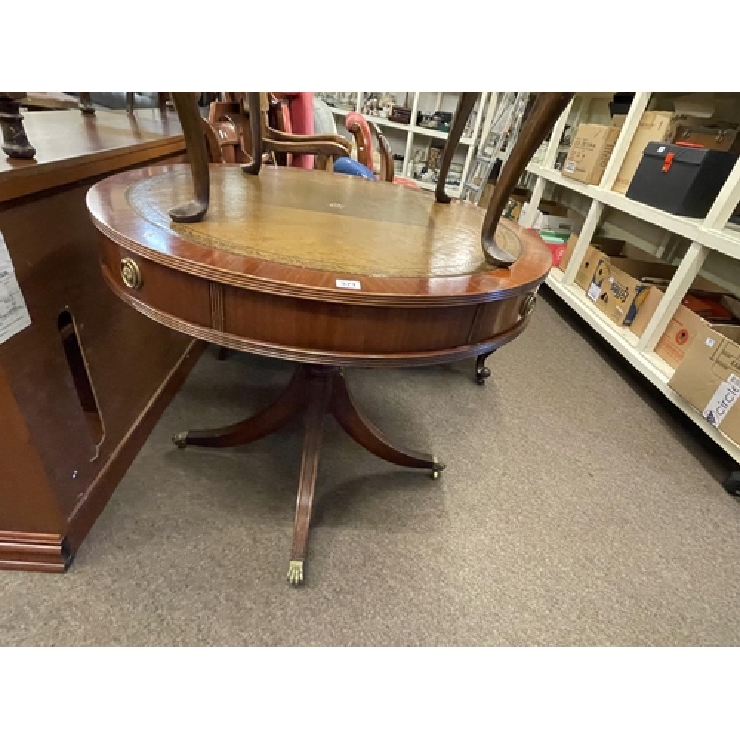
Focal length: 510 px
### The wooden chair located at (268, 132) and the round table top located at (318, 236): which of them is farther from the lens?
wooden chair

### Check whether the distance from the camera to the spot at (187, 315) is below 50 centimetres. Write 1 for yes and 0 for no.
0

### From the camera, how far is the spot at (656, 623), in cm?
154.0

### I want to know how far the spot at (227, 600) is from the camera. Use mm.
1429

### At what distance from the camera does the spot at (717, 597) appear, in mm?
1643

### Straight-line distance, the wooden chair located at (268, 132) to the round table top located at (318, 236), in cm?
125.3

